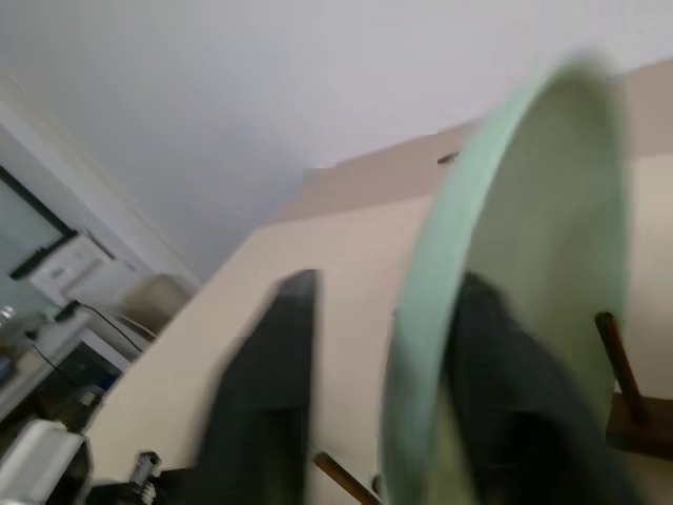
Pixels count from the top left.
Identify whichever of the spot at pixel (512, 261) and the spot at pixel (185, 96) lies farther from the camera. The spot at pixel (185, 96)
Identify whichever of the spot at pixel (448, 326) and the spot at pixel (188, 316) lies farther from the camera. The spot at pixel (188, 316)
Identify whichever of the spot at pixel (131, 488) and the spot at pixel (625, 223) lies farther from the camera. The spot at pixel (131, 488)
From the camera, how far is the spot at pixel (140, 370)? 0.684 m
